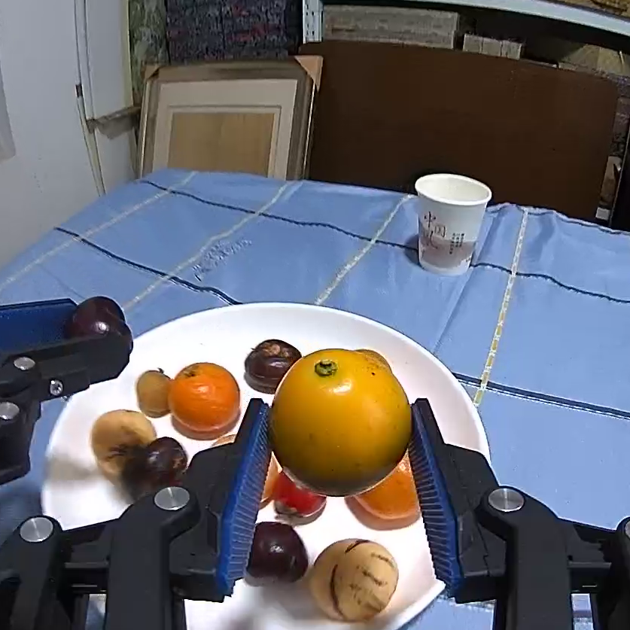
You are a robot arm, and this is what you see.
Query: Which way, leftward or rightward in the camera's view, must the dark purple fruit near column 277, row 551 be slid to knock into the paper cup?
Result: rightward
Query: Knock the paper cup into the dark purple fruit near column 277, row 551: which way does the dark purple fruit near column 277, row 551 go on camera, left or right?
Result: left
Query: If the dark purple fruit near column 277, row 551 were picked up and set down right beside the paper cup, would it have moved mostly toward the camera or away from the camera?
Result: away from the camera
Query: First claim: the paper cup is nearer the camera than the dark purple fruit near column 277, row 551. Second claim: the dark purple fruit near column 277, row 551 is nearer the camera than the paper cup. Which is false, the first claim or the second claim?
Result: the first claim
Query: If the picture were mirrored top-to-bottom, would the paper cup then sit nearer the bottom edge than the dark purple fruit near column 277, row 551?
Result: yes
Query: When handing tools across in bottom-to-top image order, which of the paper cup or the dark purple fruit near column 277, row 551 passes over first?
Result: the dark purple fruit
